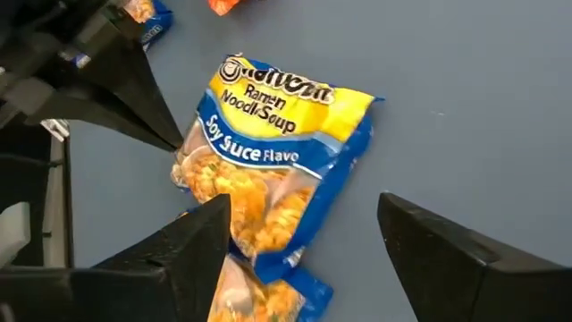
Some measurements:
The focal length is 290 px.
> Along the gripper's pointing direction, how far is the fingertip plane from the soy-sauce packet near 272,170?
Roughly 4.9 cm
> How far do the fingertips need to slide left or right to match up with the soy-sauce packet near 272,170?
1.7 cm to the left
